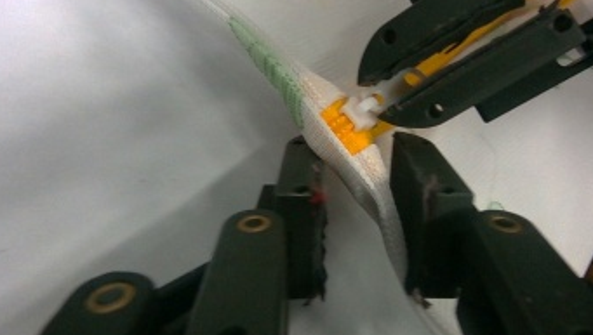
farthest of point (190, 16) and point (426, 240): point (190, 16)
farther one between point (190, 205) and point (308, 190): point (190, 205)
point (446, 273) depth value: 3 in
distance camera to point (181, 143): 5 in
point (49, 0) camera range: 5 in
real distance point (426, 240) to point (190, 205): 3 in
